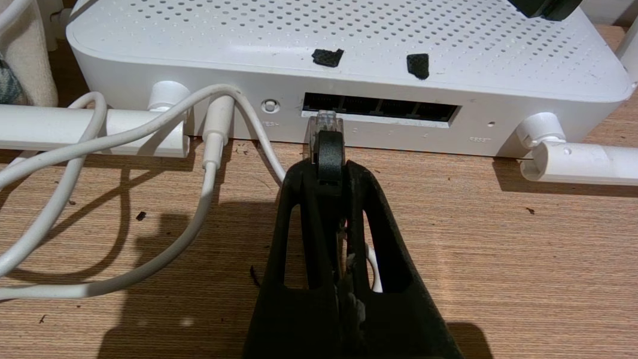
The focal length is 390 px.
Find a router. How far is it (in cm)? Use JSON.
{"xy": [197, 28], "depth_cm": 13.0}
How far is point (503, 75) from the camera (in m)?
0.134
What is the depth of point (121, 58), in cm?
12.2
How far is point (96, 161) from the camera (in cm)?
14.0
